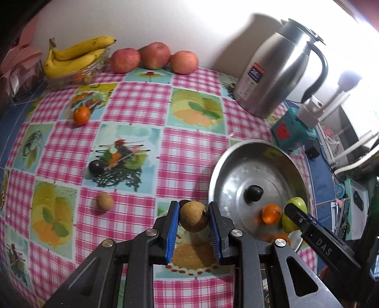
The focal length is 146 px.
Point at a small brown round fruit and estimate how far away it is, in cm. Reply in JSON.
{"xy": [194, 216], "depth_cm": 11.0}
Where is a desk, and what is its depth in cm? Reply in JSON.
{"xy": [140, 104], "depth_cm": 25.5}
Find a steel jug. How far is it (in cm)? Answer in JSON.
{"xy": [279, 75], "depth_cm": 21.9}
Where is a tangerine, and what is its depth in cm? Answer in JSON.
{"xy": [81, 115], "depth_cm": 19.3}
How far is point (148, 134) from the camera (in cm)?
23.7
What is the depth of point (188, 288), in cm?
15.8
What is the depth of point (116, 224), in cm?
17.4
